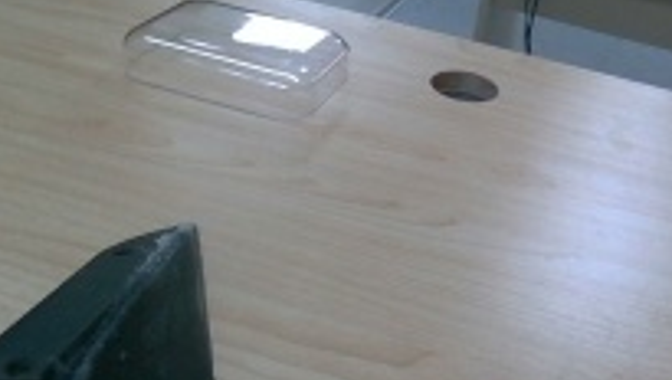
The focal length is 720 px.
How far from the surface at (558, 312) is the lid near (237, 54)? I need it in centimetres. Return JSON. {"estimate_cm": 25.9}
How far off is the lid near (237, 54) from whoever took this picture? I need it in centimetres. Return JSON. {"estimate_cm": 46.1}
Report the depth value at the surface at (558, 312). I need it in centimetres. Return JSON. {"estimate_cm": 31.4}
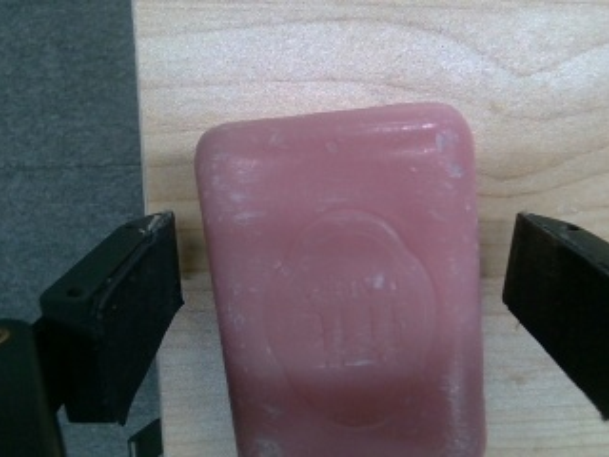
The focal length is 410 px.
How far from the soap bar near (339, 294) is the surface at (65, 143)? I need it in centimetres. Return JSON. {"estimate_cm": 81.8}
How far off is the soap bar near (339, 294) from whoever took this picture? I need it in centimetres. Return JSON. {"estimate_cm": 7.4}
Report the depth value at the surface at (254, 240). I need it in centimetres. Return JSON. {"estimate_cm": 7.3}
